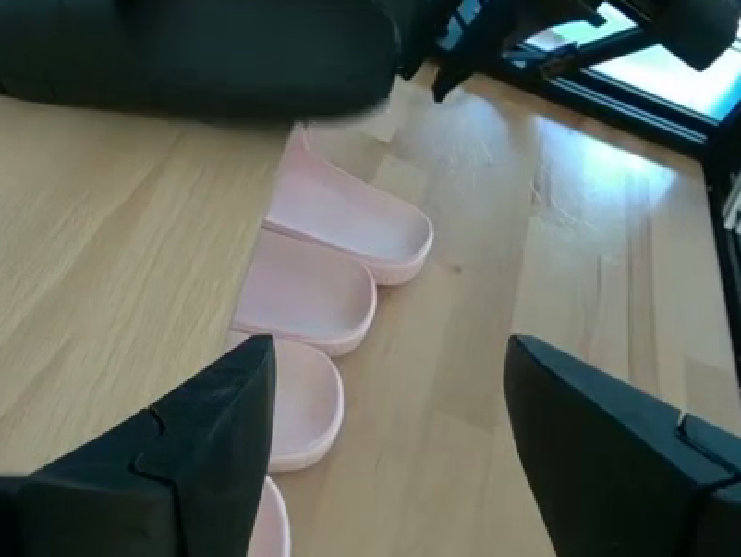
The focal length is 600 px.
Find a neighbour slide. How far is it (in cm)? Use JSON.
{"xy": [309, 385], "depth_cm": 35.8}
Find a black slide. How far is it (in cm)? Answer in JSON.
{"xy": [63, 13], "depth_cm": 26.4}
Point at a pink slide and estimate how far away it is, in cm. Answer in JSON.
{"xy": [309, 293], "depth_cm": 40.4}
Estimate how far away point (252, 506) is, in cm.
9.0
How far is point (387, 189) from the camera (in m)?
0.521
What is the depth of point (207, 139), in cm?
29.6
